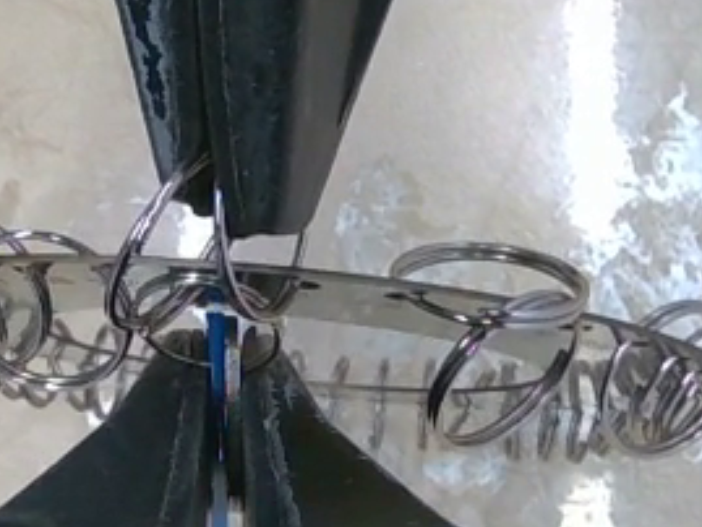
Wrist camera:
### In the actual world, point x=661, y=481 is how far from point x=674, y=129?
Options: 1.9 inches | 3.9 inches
3.9 inches

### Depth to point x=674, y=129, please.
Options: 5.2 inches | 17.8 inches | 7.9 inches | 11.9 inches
11.9 inches

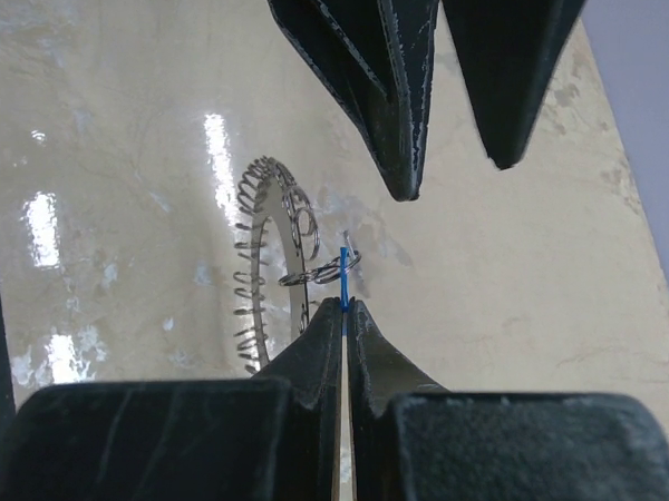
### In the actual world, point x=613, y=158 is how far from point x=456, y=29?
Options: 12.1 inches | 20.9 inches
20.9 inches

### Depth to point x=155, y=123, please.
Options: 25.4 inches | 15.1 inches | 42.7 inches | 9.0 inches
15.1 inches

